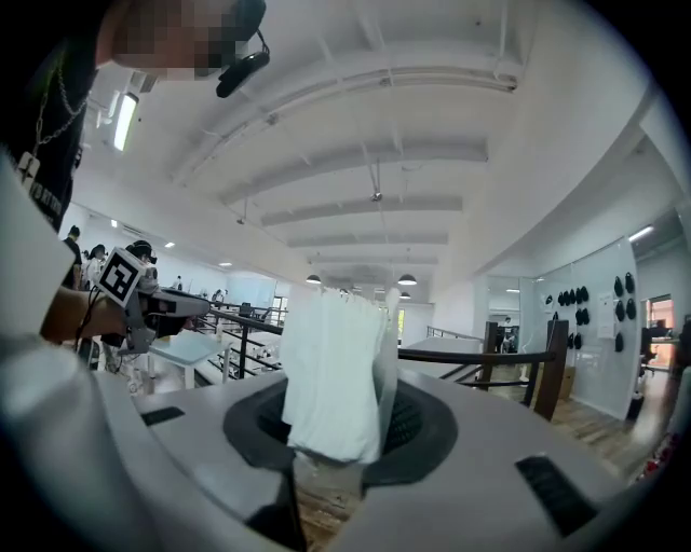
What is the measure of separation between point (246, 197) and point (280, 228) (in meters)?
1.81

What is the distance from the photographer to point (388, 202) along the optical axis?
3405 mm

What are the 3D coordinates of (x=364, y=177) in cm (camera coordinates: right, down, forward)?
(34.5, -187.2, 271.4)

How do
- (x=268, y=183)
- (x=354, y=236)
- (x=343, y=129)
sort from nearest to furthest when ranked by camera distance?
(x=343, y=129)
(x=268, y=183)
(x=354, y=236)

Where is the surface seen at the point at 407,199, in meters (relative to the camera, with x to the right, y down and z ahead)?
(1.333, -1.698, 3.192)

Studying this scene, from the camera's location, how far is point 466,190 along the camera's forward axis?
2473 mm

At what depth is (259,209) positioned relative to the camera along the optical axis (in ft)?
13.02

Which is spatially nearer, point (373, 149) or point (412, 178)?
point (373, 149)

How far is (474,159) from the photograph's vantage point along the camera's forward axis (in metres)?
1.63

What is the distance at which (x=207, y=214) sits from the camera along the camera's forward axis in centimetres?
352.3

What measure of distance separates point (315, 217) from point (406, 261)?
11.654ft

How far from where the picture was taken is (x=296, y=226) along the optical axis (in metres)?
4.77

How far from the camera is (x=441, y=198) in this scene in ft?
9.65

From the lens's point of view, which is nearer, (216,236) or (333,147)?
(333,147)

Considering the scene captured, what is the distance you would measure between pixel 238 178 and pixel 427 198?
3.99m

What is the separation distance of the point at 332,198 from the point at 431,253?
3854mm

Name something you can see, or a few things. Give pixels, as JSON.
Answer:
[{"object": "tissue", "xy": [337, 372]}]

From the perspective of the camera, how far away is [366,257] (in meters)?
5.94
